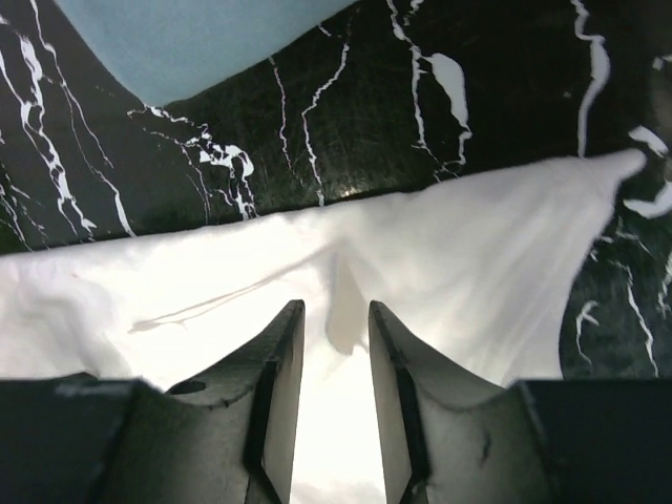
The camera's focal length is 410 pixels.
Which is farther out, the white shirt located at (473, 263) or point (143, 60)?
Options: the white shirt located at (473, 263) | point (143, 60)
the white shirt located at (473, 263)
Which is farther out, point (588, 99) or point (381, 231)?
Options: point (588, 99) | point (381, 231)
point (381, 231)
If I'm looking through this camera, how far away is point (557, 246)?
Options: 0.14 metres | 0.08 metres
0.14 metres
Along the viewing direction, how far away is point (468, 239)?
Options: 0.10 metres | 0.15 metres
0.15 metres
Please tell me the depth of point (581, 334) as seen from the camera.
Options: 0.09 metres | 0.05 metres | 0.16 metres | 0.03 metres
0.16 metres
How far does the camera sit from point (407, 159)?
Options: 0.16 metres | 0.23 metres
0.16 metres
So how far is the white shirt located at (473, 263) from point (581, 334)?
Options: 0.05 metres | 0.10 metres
0.05 metres
